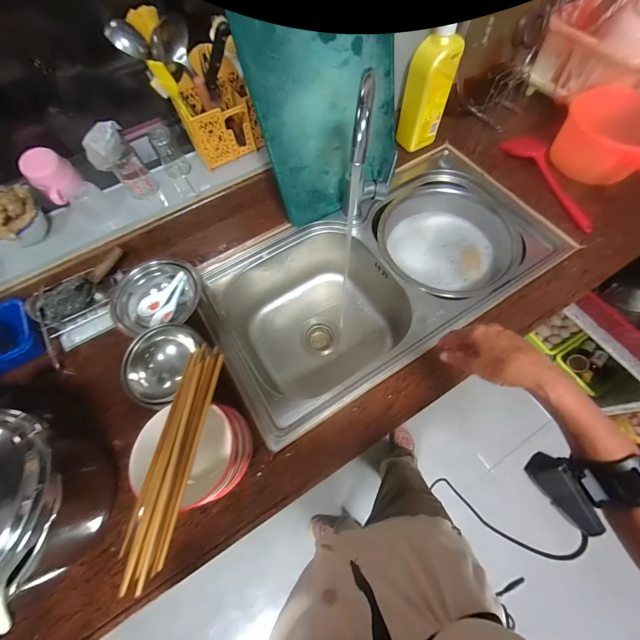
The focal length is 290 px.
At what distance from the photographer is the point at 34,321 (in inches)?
21.39

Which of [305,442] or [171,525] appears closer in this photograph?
[171,525]

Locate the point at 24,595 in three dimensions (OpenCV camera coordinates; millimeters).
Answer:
(-410, 382, 405)

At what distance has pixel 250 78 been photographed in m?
0.482

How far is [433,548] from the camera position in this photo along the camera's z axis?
0.350 m

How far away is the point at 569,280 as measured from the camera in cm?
60.2

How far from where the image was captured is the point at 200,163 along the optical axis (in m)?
0.658

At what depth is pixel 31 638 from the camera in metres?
0.404

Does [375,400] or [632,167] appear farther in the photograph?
[632,167]

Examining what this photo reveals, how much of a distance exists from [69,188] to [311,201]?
0.491 m

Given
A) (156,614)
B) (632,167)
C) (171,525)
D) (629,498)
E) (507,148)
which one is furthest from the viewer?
(156,614)

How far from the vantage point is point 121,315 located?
57.0 cm

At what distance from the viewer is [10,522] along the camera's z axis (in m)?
0.324

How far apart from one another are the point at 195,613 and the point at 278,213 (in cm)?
143.3

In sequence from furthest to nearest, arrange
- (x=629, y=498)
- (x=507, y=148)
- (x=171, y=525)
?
1. (x=507, y=148)
2. (x=171, y=525)
3. (x=629, y=498)

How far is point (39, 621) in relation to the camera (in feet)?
1.342

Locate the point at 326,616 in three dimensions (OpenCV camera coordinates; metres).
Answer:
(0.007, 0.286, 0.282)

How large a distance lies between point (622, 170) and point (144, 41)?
0.994 metres

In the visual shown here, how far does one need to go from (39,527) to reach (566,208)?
1.072 metres

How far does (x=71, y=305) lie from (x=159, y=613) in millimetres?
1209

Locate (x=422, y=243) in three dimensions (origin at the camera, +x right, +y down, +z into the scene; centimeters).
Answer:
(26.8, -20.1, 76.7)

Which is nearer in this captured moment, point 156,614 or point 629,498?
point 629,498

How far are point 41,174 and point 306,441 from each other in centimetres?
69.8
